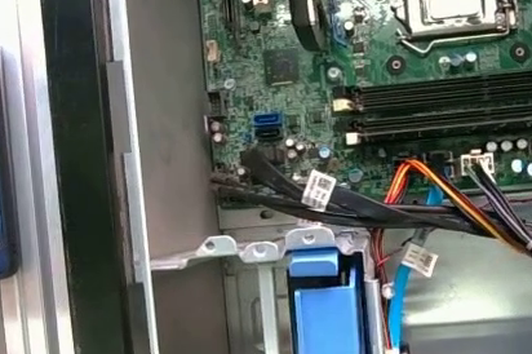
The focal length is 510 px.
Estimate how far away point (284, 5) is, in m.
0.318
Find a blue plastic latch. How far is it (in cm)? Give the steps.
Pixel: (326, 310)
Endpoints: (296, 318), (358, 314)
Apparent span = sqrt((358 - 296)^2 + (318 - 314)^2) = 62 px
Actual span ≈ 2.2 cm
Distance from the camera = focal length * actual span / apparent span = 510 * 2.2 / 62 = 18.1 cm
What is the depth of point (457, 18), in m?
0.306
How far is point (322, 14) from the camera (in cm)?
27.2
